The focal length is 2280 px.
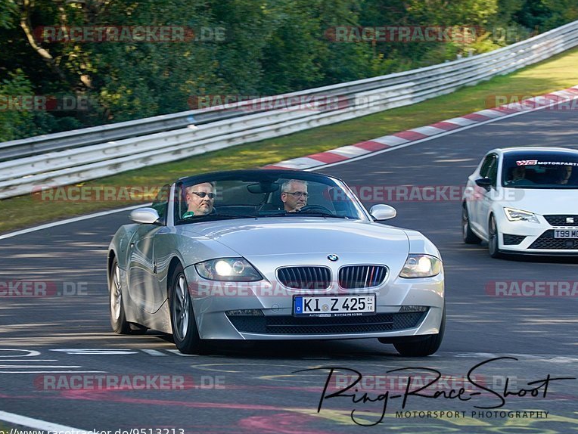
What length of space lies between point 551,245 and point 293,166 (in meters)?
16.6

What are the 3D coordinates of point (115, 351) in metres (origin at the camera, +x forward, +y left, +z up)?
(16.36, 1.24, -0.97)

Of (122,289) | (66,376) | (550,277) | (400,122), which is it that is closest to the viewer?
(66,376)

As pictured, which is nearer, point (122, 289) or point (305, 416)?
point (305, 416)

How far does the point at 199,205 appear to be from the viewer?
17764 mm

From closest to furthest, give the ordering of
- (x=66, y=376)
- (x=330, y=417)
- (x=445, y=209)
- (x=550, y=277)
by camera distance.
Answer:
(x=330, y=417) < (x=66, y=376) < (x=550, y=277) < (x=445, y=209)

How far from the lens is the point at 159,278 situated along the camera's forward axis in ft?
55.6

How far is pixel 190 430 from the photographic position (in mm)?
10860

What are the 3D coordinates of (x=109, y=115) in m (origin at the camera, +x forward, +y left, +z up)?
(62.55, 4.92, 2.79)

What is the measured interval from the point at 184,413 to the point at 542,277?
1529 cm

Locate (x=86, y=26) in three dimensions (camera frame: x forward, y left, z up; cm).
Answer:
(6120, 542, 510)

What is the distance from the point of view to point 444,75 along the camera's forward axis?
71442mm

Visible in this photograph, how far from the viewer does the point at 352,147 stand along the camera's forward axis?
51439 millimetres

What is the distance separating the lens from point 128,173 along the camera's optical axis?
4509 centimetres

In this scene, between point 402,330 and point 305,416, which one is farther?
point 402,330

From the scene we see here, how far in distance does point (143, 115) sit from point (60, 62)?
11.8ft

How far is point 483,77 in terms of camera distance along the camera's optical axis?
76.8m

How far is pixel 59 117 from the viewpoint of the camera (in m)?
63.5

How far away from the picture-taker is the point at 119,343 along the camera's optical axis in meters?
17.7

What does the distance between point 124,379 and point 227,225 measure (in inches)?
124

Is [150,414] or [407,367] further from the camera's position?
[407,367]

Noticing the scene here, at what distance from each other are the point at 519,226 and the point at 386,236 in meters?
13.2

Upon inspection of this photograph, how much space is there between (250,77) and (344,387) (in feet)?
193
